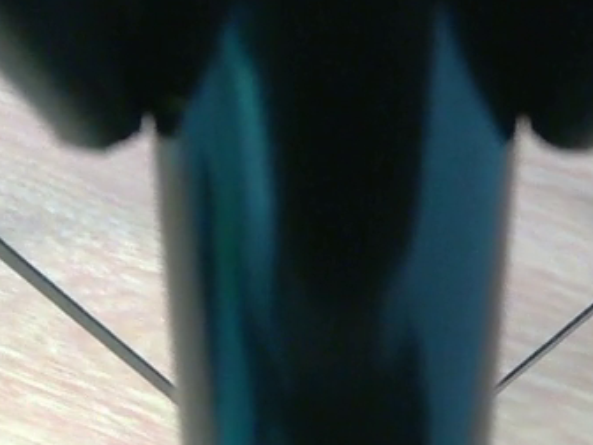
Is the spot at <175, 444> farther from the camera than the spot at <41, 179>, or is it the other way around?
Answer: the spot at <41, 179>
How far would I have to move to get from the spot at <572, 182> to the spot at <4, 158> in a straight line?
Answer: 27.1 cm
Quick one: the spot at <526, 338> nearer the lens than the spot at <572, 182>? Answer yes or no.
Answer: yes
